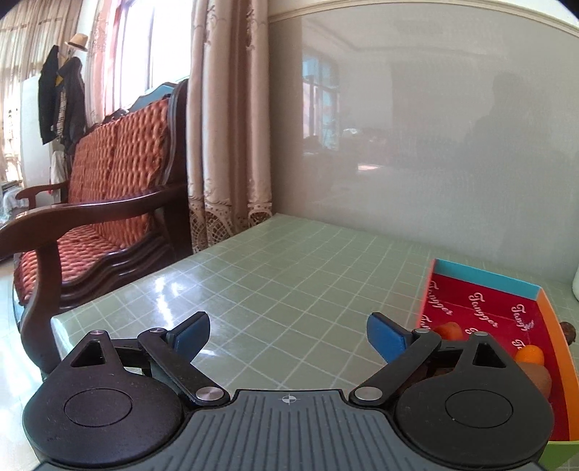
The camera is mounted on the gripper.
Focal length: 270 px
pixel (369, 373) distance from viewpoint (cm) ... 21.9
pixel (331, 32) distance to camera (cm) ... 46.6
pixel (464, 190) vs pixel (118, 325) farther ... pixel (464, 190)
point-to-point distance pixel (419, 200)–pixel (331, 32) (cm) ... 43.4
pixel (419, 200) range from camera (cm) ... 49.8
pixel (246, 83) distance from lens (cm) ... 54.5
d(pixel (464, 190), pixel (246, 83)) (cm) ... 53.1
